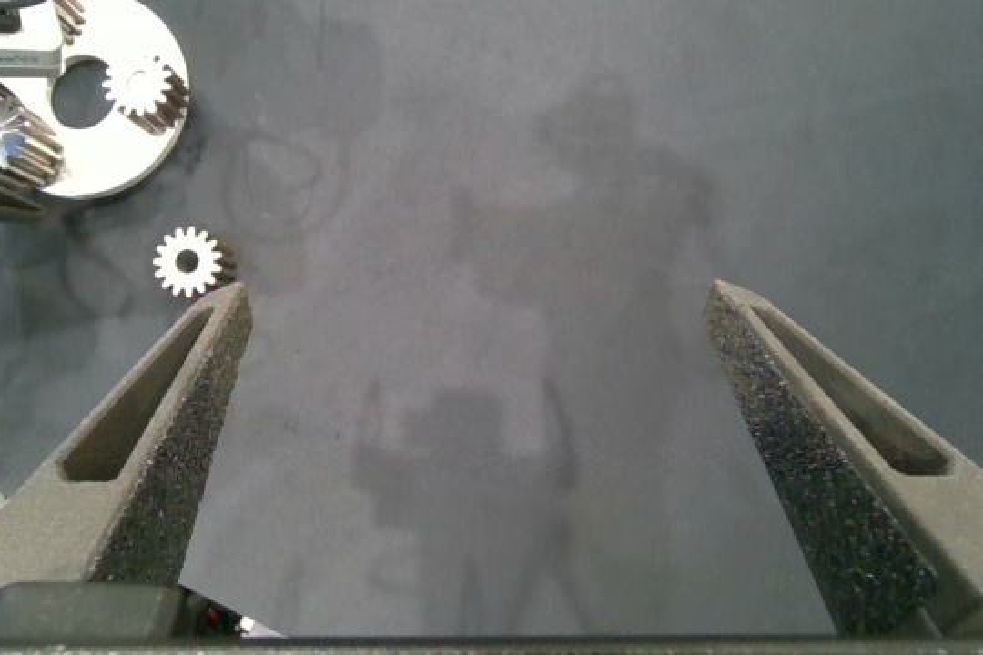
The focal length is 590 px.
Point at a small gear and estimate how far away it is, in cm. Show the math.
Pixel: (193, 262)
Edge pixels: (155, 276), (224, 246)
Span in pixels = sqrt((224 - 155)^2 + (276 - 246)^2) = 75 px
True span ≈ 4.4 cm
Distance = focal length * true span / span in pixels = 590 * 4.4 / 75 = 34.6 cm
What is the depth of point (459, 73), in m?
0.378
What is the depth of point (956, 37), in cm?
36.2
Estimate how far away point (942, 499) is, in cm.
7.3
